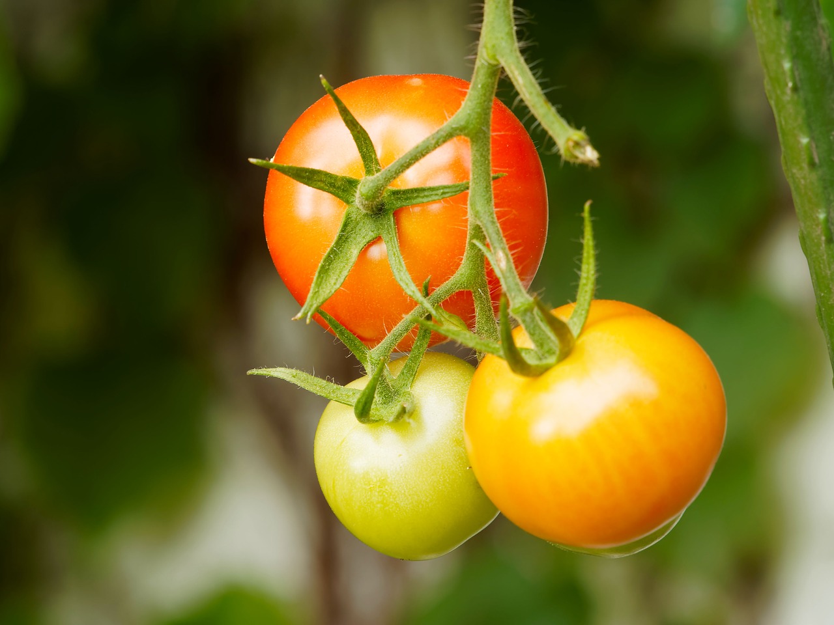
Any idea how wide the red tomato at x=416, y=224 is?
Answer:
about 0.063 m
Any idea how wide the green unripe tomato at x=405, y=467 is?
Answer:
about 0.045 m
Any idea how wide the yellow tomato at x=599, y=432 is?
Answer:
about 0.050 m
